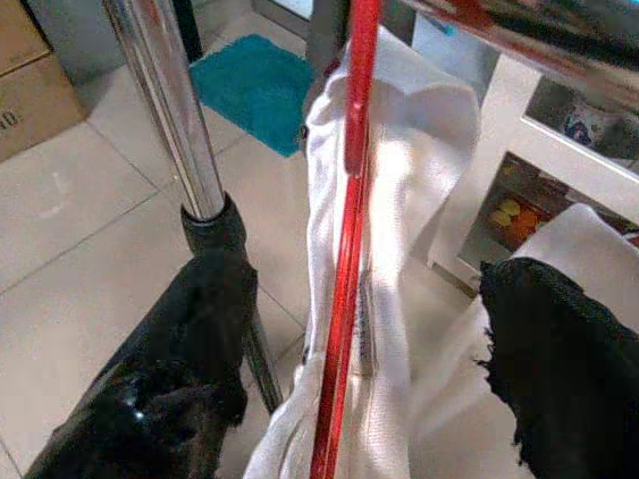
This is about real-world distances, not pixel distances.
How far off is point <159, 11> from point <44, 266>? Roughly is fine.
1.04 meters
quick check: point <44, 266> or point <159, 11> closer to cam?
point <159, 11>
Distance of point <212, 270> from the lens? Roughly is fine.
0.09 meters
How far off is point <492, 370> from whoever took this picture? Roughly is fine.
0.09 meters
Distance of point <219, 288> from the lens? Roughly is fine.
0.08 meters
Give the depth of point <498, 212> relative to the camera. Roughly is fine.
0.86 meters
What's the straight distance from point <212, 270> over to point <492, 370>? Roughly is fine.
0.06 meters
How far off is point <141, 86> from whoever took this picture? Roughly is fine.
0.19 meters
